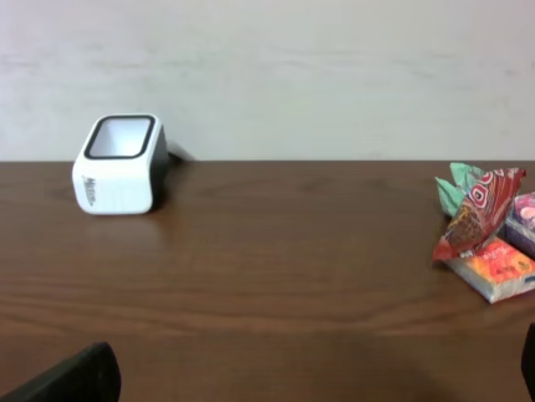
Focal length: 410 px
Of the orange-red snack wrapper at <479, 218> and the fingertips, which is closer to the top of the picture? the orange-red snack wrapper at <479, 218>
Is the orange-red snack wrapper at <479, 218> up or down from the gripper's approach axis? down
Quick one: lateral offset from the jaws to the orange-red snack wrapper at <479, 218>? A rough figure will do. right by 0.16 metres
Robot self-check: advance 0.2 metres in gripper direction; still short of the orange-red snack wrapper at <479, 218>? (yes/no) yes
